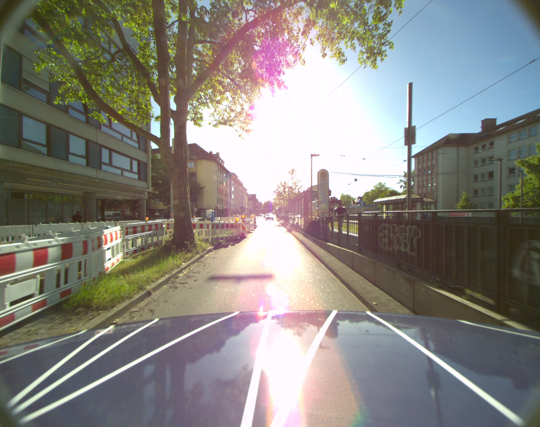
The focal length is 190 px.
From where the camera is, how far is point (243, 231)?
1249cm

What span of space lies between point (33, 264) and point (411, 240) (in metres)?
5.39

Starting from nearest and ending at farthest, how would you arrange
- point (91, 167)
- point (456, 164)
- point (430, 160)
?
point (91, 167) < point (456, 164) < point (430, 160)

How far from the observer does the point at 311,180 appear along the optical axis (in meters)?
10.9

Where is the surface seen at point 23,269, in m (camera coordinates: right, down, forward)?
(-3.23, 0.71, 2.47)

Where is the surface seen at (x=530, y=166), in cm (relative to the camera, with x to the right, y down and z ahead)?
(3479, -658, 2547)

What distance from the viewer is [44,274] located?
2.76m

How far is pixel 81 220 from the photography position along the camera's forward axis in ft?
45.4

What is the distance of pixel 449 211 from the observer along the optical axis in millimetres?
44011

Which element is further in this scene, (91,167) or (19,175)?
(91,167)

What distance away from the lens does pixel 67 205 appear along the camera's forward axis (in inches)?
540

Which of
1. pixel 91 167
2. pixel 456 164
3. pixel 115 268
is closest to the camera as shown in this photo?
pixel 115 268

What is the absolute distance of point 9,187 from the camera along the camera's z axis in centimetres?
945

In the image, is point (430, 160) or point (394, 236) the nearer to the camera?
point (394, 236)

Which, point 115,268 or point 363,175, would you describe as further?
point 363,175

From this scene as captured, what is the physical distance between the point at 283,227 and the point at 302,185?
8287mm

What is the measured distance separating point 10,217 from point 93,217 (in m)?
3.45

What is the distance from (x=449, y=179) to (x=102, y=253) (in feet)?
199

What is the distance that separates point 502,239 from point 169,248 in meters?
7.68

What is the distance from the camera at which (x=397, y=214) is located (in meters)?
21.7

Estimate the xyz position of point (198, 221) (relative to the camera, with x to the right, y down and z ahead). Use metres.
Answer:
(-9.68, 0.80, 25.31)

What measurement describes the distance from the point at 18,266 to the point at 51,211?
15.5 metres

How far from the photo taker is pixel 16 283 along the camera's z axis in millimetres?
2388
